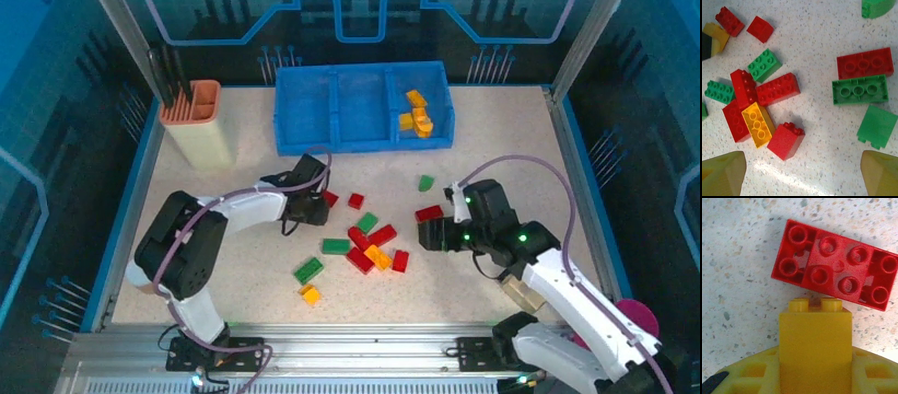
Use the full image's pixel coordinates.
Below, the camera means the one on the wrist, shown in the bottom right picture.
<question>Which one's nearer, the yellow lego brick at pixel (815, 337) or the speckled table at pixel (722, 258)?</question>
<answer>yellow lego brick</answer>
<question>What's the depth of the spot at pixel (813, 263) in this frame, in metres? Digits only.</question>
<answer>0.082</answer>
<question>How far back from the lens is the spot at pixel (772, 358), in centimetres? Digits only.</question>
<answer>7.6</answer>
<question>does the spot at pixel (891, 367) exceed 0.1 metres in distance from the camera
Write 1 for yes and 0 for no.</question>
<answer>0</answer>
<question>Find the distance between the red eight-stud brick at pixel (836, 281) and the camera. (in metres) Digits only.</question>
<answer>0.083</answer>
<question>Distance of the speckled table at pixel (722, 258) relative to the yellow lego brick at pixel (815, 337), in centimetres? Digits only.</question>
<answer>7.6</answer>
